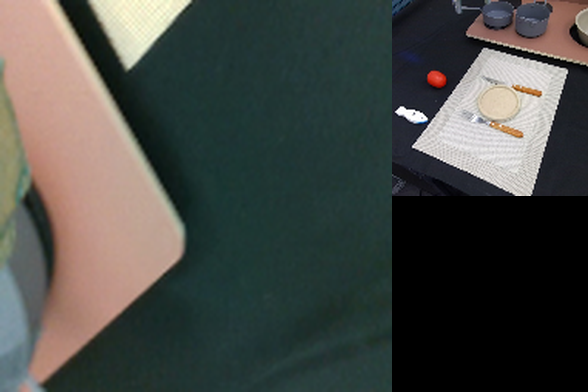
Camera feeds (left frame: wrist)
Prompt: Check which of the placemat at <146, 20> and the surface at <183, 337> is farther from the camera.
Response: surface at <183, 337>

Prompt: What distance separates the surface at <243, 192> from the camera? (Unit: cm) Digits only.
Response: 26.8

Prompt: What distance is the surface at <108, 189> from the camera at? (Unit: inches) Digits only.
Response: 9.4

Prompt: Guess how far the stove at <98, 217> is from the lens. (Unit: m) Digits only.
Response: 0.246

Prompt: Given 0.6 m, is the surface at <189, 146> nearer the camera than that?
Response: Yes

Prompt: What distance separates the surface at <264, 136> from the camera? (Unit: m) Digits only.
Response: 0.254

